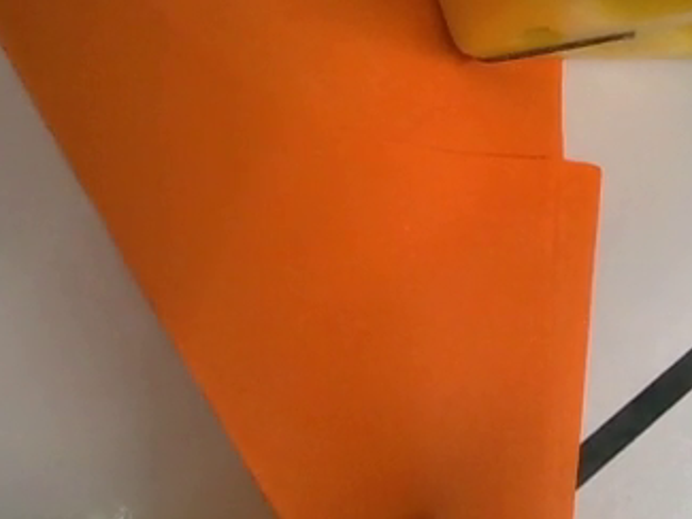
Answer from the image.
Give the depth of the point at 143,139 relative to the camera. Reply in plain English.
From the viewpoint of this photo, the point at 143,139 is 4.0 inches away.
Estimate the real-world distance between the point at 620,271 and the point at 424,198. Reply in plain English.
The point at 620,271 and the point at 424,198 sit about 1.1 inches from each other.
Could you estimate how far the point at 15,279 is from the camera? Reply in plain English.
The depth of the point at 15,279 is 3.8 inches.
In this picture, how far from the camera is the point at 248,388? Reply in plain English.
The point at 248,388 sits 3.8 inches from the camera.
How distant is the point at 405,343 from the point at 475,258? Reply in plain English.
In the real scene, the point at 475,258 and the point at 405,343 are separated by 0.5 inches, point to point.
